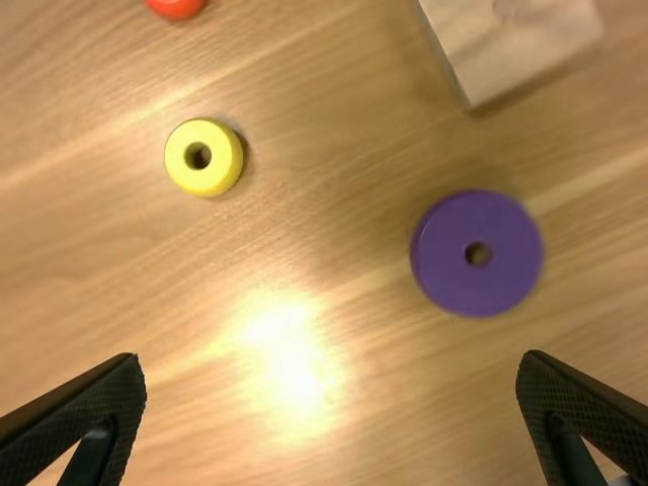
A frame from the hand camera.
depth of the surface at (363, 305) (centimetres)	26
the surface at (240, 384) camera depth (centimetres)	27
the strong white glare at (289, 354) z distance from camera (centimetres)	26
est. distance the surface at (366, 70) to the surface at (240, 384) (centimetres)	22
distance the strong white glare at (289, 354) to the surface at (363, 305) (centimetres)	6
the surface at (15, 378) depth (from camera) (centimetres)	28
